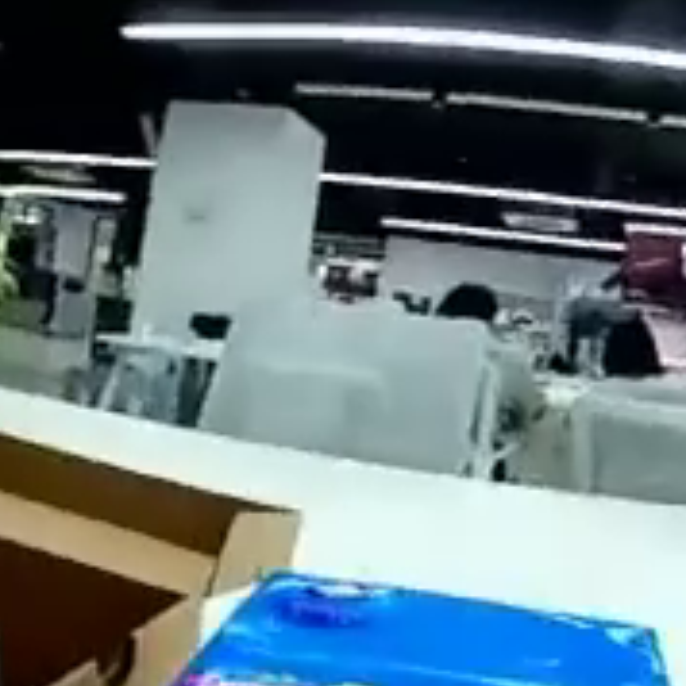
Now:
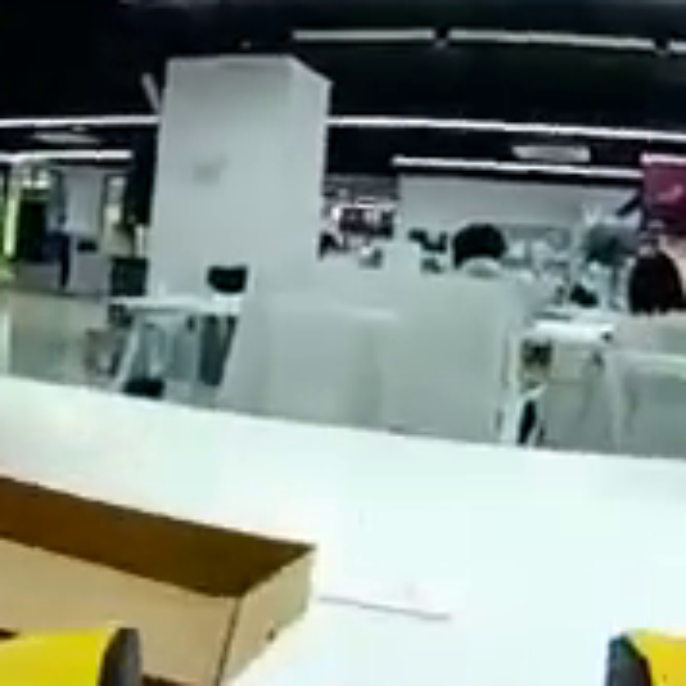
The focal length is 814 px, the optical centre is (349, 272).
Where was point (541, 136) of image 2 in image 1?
[529, 205]
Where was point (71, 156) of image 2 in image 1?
[64, 194]
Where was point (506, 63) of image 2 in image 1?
[500, 129]
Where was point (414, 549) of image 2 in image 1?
[381, 548]
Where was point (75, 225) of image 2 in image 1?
[62, 264]
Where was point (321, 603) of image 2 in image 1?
hidden
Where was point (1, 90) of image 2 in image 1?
[1, 122]
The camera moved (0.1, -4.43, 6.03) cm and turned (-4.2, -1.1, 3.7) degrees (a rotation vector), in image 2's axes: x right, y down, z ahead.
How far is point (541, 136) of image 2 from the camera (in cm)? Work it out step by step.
In image 1: (529, 205)
Lens distortion: small
Corrected for the turn = (529, 205) rotated by (4.2, 1.1, -3.7) degrees = (541, 132)
Parallax in y = 132 - 136 = -4 px, too small to triangulate
Depth by eye ≈ 490.3 cm
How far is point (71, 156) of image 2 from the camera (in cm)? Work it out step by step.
In image 1: (64, 194)
Lens distortion: too large to triangulate
Depth by eye ≈ 513.5 cm
